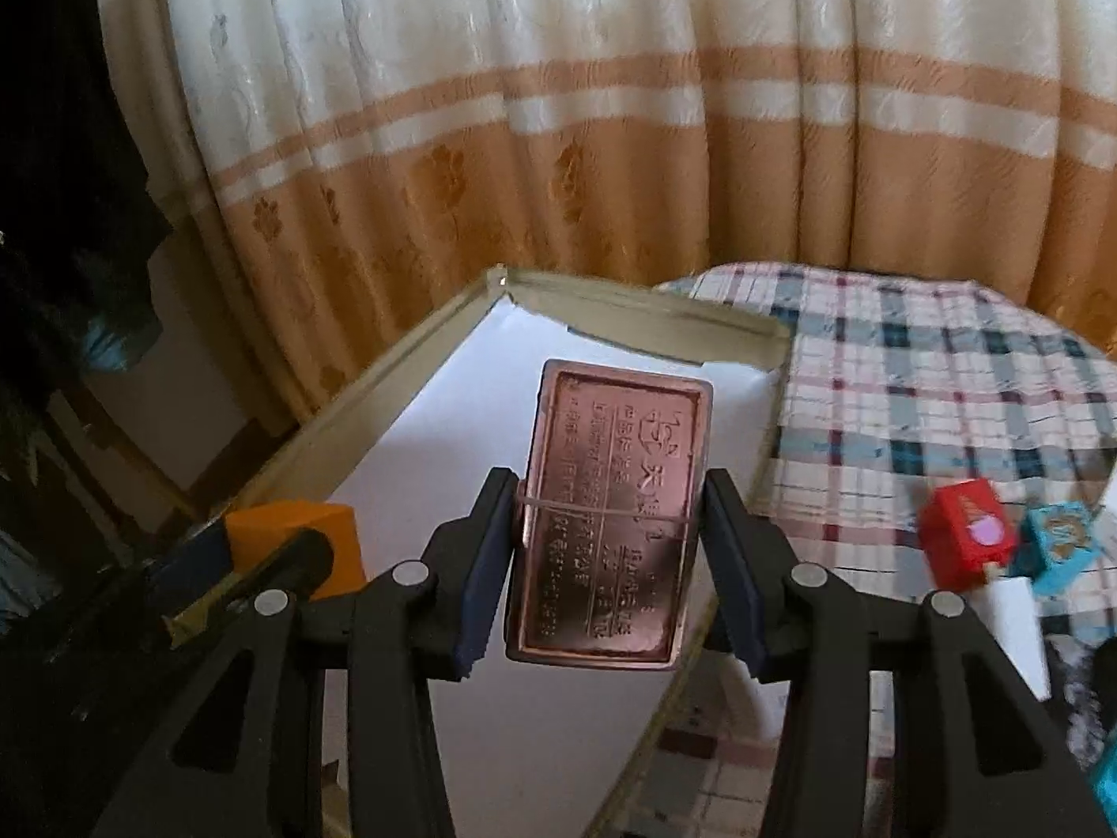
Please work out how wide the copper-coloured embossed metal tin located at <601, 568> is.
4.0 cm
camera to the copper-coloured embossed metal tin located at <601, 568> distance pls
10.1 cm
